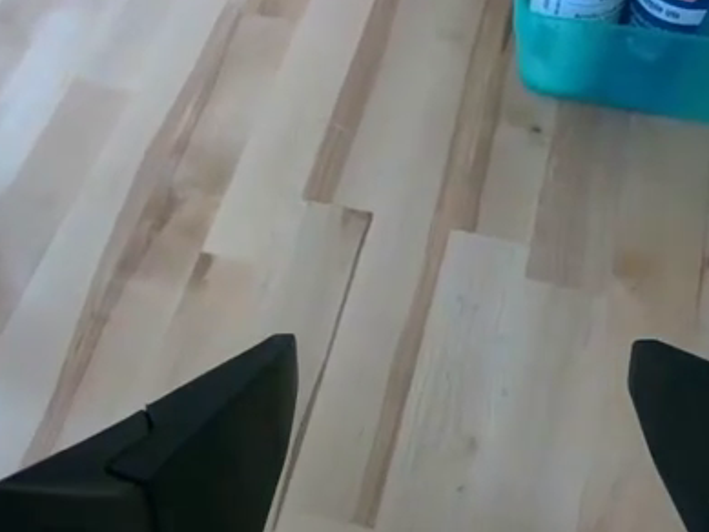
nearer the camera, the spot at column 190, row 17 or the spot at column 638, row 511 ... The spot at column 638, row 511.
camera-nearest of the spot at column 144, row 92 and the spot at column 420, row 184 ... The spot at column 420, row 184.
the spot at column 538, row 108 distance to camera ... 34cm.
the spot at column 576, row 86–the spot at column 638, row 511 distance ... 22cm.
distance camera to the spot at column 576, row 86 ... 33cm.
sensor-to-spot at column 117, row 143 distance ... 37cm.
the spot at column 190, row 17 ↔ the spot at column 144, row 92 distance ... 6cm.
